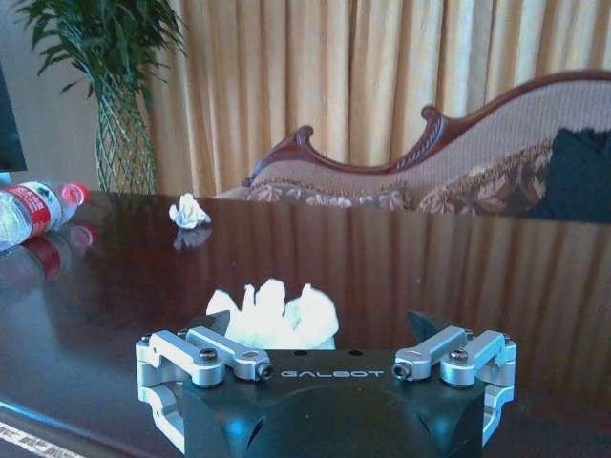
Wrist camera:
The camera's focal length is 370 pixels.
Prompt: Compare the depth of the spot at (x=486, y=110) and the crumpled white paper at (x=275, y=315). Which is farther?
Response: The spot at (x=486, y=110).

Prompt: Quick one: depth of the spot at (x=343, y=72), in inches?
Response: 81.1 in.

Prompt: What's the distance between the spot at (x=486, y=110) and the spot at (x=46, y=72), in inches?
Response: 99.9 in.

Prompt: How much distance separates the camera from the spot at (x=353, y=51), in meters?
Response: 2.044 m.

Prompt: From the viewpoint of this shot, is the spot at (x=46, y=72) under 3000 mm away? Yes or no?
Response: Yes.

